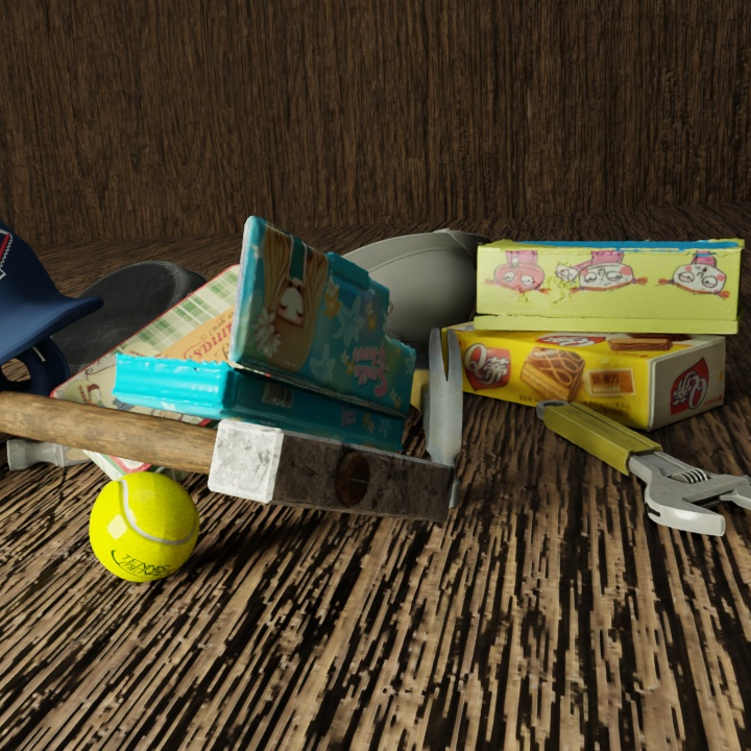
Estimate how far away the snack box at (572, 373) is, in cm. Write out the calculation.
Opposite edges: (462, 372), (726, 386)
Physical size ≈ 24.1 cm
Size in the image = √((726 - 462)² + (386 - 372)²) = 264 px
Focal length ≈ 960 px
Depth = focal length × physical size / size in the image = 960 × 24.1 / 264 = 87.6 cm
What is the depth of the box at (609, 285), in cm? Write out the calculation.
Opposite edges: (476, 285), (739, 285)
Physical size ≈ 23.9 cm
Size in the image = 739 - 476 = 263 px
Depth = focal length × physical size / size in the image = 960 × 23.9 / 263 = 87.2 cm
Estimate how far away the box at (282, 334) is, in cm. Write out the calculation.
Opposite edges: (118, 355), (409, 407)
Physical size ≈ 20.1 cm
Size in the image = √((409 - 118)² + (407 - 355)²) = 296 px
Depth = focal length × physical size / size in the image = 960 × 20.1 / 296 = 65.2 cm
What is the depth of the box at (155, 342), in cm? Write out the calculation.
Opposite edges: (52, 396), (239, 265)
Physical size ≈ 17.8 cm
Size in the image = √((239 - 52)² + (396 - 265)²) = 228 px
Depth = focal length × physical size / size in the image = 960 × 17.8 / 228 = 74.9 cm
